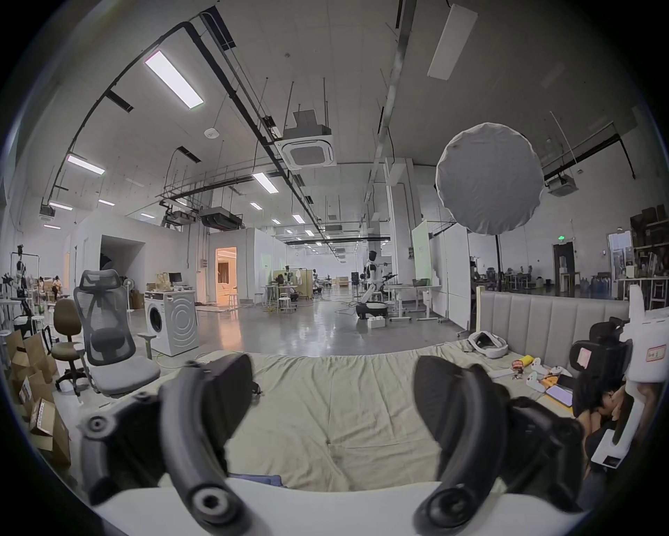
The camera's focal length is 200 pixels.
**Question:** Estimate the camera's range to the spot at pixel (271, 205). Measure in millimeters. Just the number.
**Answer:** 7749

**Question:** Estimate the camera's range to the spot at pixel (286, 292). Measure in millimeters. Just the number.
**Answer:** 6513

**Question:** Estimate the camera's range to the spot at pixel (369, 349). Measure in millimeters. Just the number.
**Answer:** 2588

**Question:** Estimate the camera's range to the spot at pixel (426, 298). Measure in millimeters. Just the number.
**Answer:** 4668

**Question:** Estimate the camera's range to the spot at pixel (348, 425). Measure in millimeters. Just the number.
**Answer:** 532

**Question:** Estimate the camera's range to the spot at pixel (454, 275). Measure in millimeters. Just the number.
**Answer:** 3060

